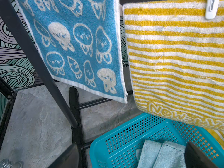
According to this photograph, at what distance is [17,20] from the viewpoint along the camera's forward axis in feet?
0.748

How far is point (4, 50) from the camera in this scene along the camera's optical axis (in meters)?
0.572

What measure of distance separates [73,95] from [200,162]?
0.566 m

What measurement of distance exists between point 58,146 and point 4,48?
0.426 metres

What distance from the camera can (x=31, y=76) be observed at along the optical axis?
687 mm

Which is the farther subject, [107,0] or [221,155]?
[221,155]

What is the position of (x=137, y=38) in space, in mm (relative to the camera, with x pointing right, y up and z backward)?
(45, 74, -208)

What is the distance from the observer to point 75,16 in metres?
0.232

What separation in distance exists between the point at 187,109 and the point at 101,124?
0.362 m

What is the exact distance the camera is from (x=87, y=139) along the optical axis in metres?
0.503

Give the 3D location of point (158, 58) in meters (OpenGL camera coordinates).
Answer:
(0.086, 0.043, -0.214)

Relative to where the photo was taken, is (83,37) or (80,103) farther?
(80,103)

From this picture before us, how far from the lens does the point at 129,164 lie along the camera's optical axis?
1.444 ft

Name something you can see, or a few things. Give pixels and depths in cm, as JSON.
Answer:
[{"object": "striped towel", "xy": [215, 70], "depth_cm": 17.6}, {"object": "bunny towel", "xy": [75, 39], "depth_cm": 27.2}]

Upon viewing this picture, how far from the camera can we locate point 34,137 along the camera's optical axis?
0.527 meters

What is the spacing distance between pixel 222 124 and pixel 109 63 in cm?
25.5

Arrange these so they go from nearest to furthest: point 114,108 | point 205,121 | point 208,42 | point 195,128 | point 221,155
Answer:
point 208,42, point 205,121, point 221,155, point 195,128, point 114,108

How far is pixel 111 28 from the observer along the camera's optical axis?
0.615 feet
